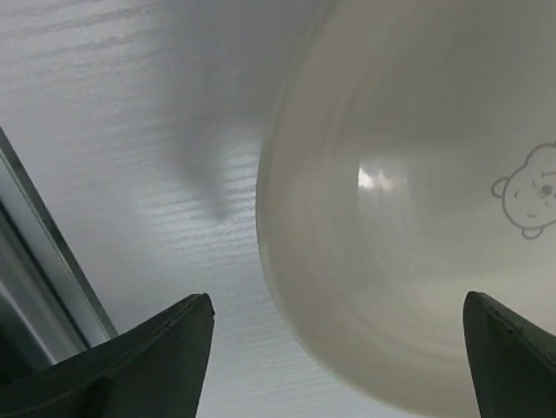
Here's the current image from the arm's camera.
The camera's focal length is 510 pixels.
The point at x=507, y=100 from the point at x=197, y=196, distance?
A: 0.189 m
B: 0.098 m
B
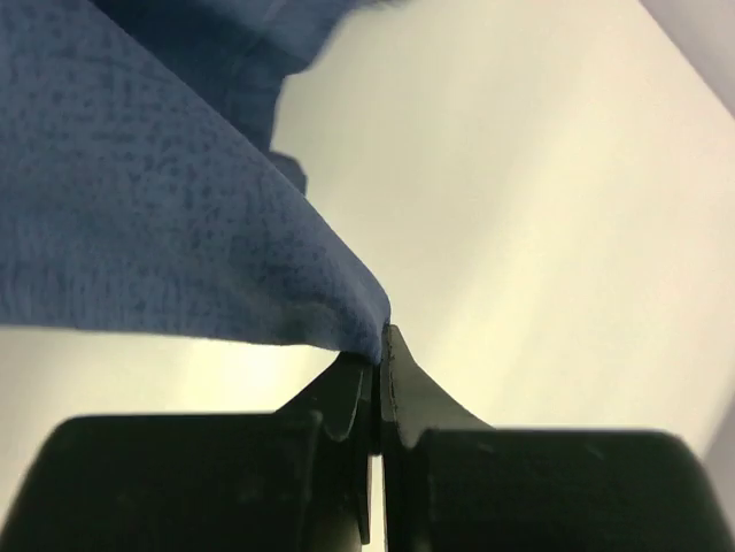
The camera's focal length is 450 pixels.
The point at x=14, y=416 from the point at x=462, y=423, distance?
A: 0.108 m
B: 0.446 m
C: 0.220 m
C
